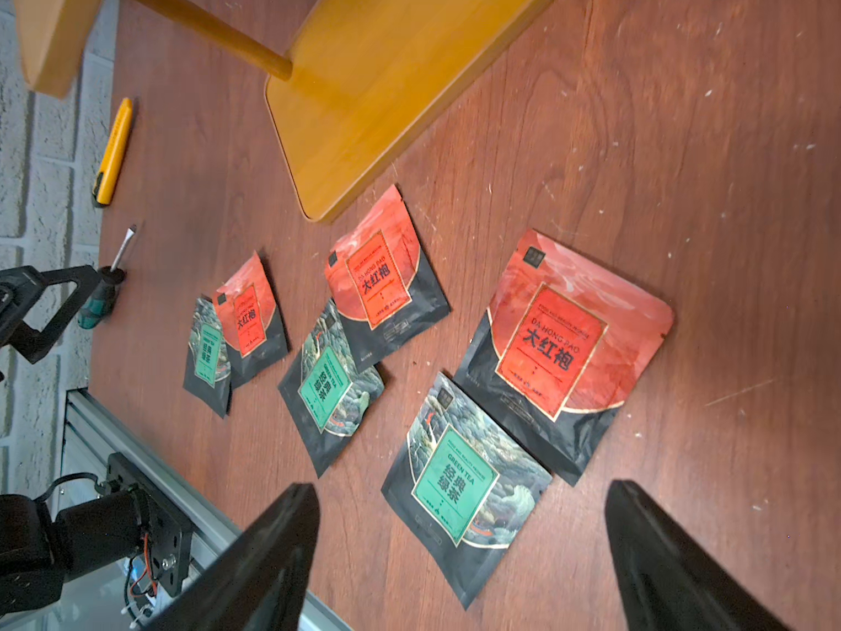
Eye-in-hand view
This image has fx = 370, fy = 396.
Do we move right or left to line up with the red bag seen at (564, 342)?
right
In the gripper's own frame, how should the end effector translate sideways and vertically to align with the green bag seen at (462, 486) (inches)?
left 0.1 in, then down 3.8 in
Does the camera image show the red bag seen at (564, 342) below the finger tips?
no
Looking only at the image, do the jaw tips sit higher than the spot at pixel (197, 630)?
yes
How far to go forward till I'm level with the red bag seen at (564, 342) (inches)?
3.5 in
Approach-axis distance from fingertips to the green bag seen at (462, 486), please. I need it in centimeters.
7.9 cm
